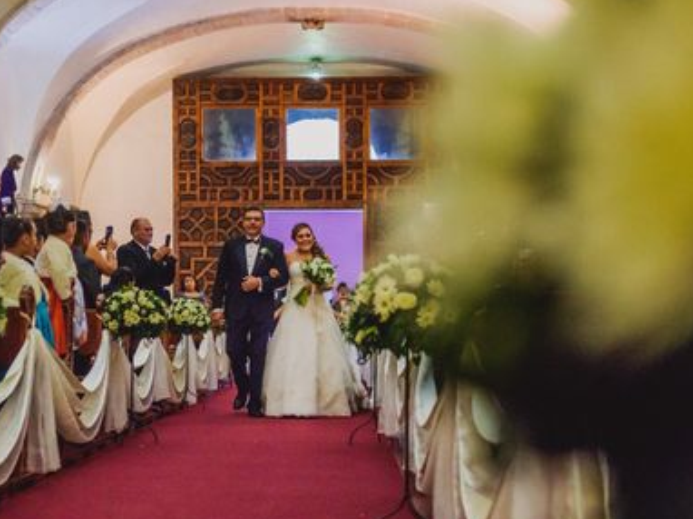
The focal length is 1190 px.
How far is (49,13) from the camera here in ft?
48.4

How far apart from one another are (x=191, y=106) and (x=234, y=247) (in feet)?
35.6

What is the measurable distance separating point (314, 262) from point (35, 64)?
7.90m

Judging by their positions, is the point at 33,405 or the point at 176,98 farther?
the point at 176,98

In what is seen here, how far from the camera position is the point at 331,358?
978 cm

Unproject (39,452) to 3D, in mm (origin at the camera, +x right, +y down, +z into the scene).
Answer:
(-1436, 902, 5467)

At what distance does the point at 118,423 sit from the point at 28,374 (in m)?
2.09

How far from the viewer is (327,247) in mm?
20465

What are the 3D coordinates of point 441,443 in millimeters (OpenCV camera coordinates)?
(290, 563, 3628)

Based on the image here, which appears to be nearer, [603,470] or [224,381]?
[603,470]

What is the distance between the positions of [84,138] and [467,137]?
19.8 meters

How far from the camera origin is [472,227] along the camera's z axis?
435mm

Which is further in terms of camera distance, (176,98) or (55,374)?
(176,98)

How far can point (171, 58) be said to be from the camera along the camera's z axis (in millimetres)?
19295

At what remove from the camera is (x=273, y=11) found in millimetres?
17343

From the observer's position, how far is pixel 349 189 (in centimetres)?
2031

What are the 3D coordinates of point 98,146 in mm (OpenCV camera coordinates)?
(-4230, -1937, 20135)

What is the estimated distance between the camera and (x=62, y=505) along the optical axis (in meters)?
4.92

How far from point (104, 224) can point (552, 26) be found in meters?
20.4

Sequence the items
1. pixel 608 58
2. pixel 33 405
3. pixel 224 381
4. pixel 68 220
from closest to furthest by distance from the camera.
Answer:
pixel 608 58 → pixel 33 405 → pixel 68 220 → pixel 224 381

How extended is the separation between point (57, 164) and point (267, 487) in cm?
1403

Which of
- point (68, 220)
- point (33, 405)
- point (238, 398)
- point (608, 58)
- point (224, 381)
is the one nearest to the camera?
point (608, 58)

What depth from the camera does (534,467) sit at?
44cm
